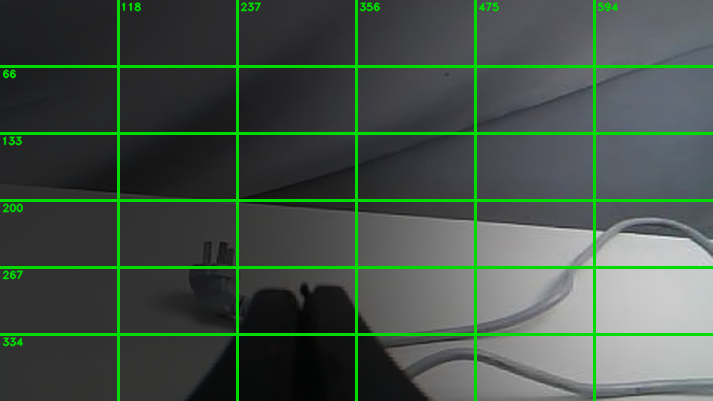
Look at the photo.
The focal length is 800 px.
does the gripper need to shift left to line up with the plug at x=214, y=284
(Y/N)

Y

